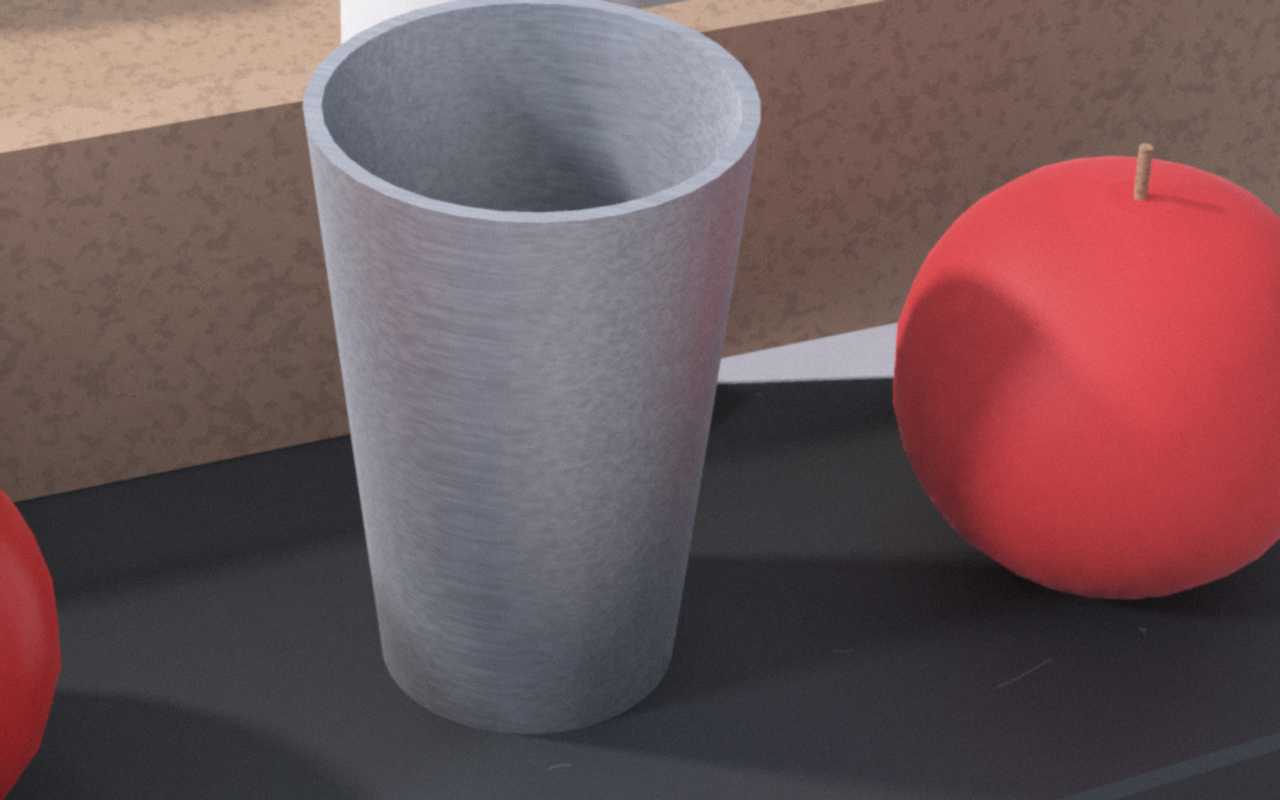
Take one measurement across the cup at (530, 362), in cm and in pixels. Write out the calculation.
True size: about 6.4 cm
Opposite edges: (345, 390), (724, 334)
Apparent size = sqrt((724 - 345)^2 + (390 - 334)^2) = 383 px
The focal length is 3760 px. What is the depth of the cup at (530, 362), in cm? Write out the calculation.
Distance = focal length * true size / apparent size = 3760 * 6.4 / 383 = 62.8 cm
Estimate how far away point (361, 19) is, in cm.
75.4
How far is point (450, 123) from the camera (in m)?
0.65
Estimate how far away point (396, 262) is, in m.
0.59
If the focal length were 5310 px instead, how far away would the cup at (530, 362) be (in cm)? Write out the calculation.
Distance = focal length * true size / apparent size = 5310 * 6.4 / 383 = 88.7 cm
